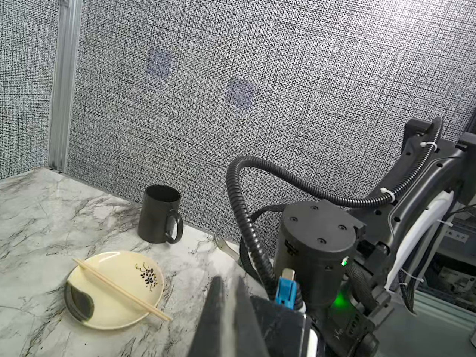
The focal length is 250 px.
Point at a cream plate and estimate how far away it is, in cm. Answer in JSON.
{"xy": [107, 314], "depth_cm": 36.6}
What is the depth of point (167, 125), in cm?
68.8
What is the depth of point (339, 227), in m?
0.199
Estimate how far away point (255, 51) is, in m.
0.606
